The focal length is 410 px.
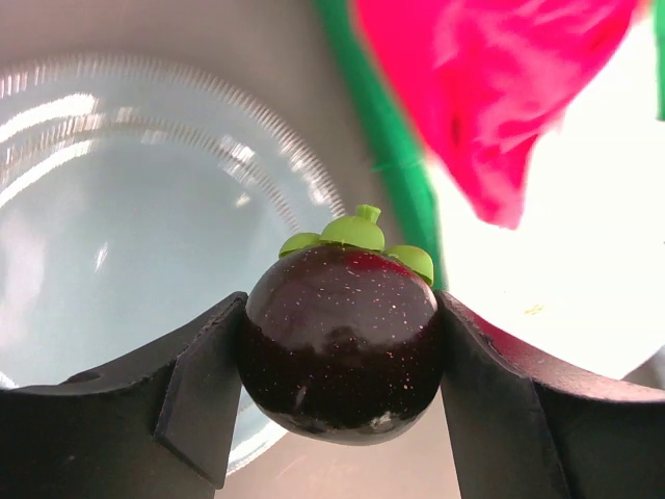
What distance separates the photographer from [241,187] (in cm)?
21.8

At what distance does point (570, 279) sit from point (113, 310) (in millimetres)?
280

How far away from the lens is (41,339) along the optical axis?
0.645 ft

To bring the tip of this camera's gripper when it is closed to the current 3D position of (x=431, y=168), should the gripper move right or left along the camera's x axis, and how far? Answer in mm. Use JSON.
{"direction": "right", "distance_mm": 45}

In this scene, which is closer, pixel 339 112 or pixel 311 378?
pixel 311 378

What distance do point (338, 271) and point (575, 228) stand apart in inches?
8.95

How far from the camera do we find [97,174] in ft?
0.645

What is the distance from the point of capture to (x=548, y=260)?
253 millimetres

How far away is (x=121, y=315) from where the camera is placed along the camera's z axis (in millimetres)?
208

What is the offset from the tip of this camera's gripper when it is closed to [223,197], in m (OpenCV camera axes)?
(-0.062, -0.048, 0.068)

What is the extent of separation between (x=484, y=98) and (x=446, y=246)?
2.84 inches

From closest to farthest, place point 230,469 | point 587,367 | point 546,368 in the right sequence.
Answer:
point 546,368 → point 230,469 → point 587,367

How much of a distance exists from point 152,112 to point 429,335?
17.1 cm

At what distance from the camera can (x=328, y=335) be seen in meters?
0.104

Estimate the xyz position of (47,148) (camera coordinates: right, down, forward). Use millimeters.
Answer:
(-134, -47, 186)

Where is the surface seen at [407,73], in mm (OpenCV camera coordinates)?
(29, -74, 168)

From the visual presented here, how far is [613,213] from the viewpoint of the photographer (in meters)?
0.275

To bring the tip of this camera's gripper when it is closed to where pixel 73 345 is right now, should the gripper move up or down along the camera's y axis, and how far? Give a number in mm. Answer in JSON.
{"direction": "down", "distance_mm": 29}

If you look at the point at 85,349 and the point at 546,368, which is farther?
the point at 85,349

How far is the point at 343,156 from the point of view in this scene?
244 mm

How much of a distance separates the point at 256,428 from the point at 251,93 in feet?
0.617

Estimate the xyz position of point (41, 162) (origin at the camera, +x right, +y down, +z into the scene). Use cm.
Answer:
(-13.8, -4.1, 18.6)

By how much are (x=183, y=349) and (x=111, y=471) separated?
0.030 m

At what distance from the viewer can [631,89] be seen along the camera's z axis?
10.97 inches

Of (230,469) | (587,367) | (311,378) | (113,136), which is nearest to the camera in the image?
(311,378)

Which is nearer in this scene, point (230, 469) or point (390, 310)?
point (390, 310)

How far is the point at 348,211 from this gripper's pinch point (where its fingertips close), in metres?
0.109
